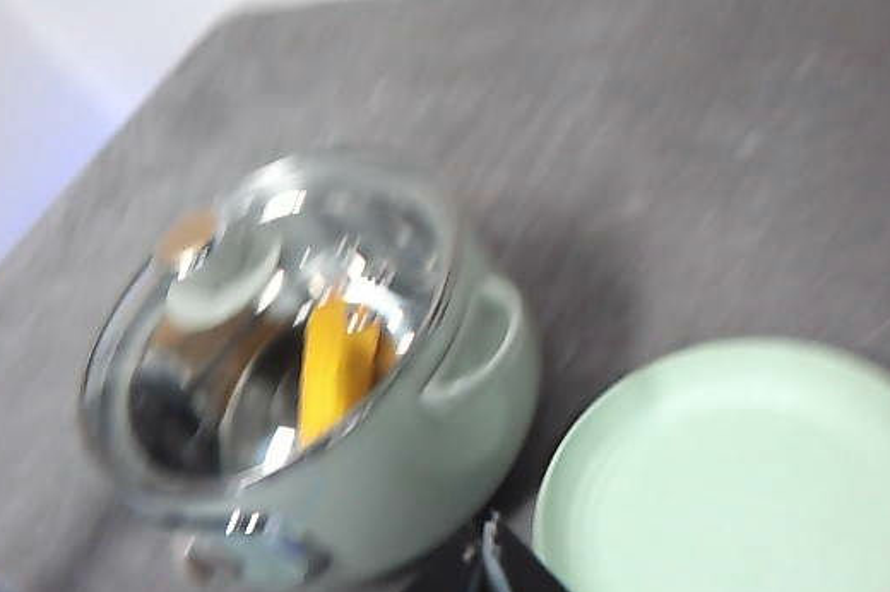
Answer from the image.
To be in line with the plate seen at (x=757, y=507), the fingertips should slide 13.8 centimetres right.
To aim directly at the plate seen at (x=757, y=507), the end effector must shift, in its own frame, down.
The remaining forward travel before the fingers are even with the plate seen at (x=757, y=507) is 22.5 centimetres.
